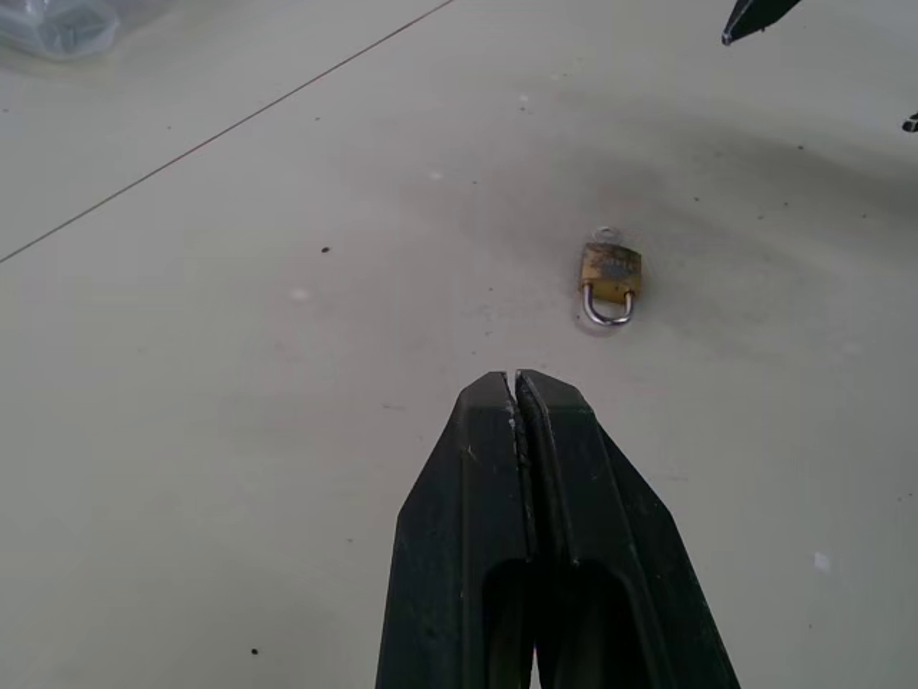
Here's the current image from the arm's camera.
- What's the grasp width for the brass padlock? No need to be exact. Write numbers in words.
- Twenty-three millimetres.
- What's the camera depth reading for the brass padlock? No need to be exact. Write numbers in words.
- Two hundred eighteen millimetres.
